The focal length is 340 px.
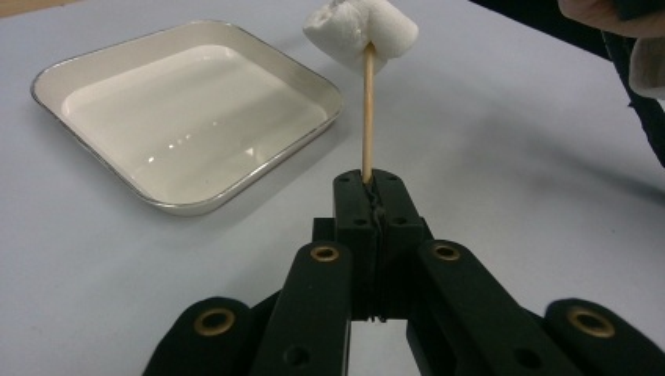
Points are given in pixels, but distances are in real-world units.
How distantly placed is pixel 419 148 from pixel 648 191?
187 millimetres

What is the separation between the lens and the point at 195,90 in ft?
0.809

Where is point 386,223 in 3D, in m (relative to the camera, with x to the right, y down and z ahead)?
(0.013, 0.008, 0.080)

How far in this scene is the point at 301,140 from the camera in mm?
210

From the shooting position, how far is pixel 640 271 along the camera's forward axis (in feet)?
0.700

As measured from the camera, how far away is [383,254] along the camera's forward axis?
80 millimetres

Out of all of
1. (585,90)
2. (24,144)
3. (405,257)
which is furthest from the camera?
(585,90)

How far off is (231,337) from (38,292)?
14.9 centimetres

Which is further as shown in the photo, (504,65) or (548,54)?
(548,54)

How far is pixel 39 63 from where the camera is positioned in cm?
23.9

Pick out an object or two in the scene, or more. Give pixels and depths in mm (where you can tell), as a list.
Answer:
- thin wooden skewer (366, 118)
- shallow white square tray (184, 118): 227 mm

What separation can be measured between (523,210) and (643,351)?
19.6 centimetres

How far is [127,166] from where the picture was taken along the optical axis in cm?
19.5

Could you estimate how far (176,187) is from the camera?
0.193m

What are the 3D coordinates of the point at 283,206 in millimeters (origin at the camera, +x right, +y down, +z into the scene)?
(-29, 10, 198)

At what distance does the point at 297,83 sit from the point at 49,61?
178 mm

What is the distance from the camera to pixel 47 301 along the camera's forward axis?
0.146 meters

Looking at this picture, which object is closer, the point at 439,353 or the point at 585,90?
the point at 439,353
